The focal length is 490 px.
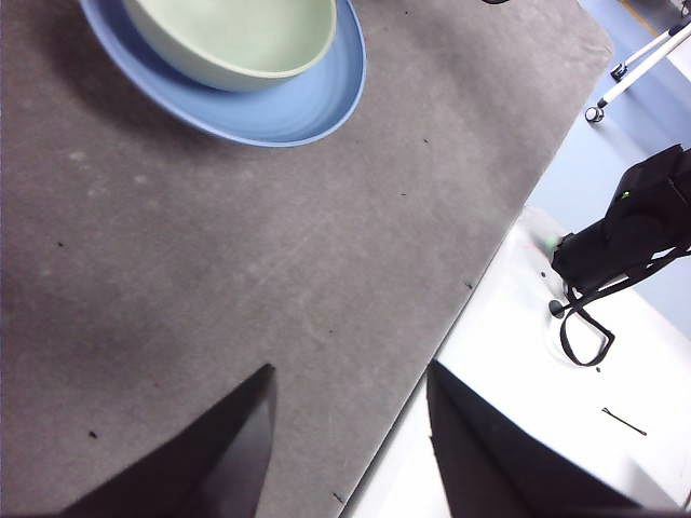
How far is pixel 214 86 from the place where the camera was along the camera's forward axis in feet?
1.128

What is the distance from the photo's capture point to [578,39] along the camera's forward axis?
0.763 metres

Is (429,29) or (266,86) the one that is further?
(429,29)

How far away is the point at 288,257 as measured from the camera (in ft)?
1.277

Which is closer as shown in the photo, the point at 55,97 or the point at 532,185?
the point at 55,97

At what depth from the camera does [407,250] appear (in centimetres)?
44.6

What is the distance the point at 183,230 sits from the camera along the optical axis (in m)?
0.359

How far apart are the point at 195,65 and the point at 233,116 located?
0.051 meters

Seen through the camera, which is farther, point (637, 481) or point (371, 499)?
point (637, 481)

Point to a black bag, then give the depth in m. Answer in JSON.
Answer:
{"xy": [632, 227], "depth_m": 0.423}

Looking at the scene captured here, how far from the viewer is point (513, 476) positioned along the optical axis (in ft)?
0.240

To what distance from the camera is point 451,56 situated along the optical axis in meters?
0.598

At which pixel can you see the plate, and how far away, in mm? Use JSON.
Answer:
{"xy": [293, 103], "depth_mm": 396}

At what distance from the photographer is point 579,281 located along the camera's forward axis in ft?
1.636

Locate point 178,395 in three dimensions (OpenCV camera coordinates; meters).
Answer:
(-0.112, 0.087, 0.314)

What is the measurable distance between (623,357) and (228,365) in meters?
0.409

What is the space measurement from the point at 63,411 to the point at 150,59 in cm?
23.4

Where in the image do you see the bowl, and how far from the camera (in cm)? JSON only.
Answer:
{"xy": [232, 37], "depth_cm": 40.4}

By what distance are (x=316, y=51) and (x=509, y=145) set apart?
0.297 m

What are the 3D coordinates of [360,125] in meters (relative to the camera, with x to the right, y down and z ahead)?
(0.006, -0.132, 0.482)

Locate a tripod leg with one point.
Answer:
[635,55]
